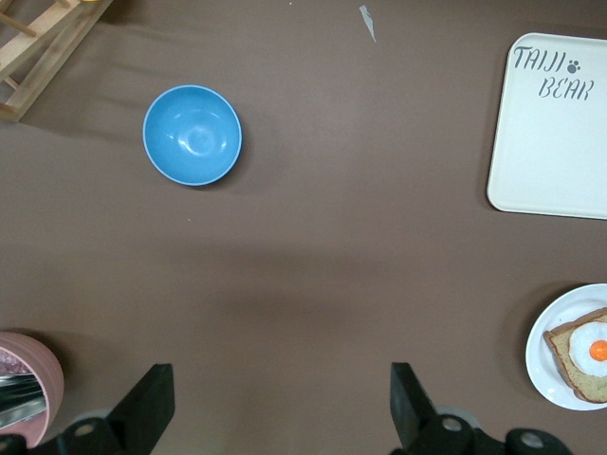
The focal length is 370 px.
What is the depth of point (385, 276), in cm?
59.4
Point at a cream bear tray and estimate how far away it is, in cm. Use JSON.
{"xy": [548, 165], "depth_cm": 57.3}
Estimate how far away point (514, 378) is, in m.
0.630
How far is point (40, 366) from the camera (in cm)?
51.9
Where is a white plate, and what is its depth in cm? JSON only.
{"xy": [584, 299], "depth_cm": 59.2}
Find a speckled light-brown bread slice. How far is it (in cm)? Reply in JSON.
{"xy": [589, 388], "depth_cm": 57.5}
